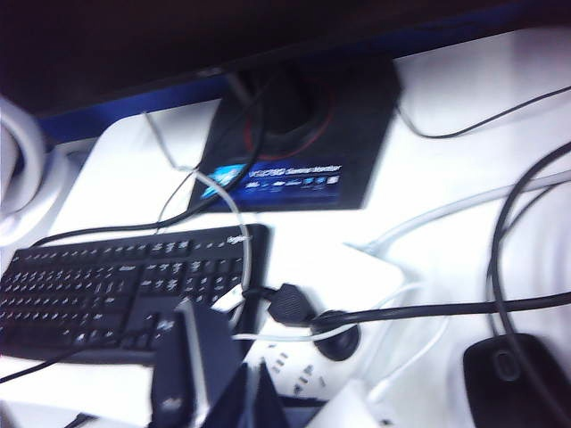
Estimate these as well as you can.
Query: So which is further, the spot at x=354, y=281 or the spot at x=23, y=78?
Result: The spot at x=23, y=78
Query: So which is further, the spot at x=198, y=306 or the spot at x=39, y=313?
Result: The spot at x=39, y=313
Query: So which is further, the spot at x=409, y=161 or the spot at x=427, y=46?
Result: The spot at x=427, y=46
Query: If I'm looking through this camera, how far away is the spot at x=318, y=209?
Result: Approx. 41.9 centimeters
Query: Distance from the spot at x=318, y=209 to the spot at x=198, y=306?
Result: Approx. 24.6 centimeters
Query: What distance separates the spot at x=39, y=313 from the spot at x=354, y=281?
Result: Approx. 42.2 centimeters
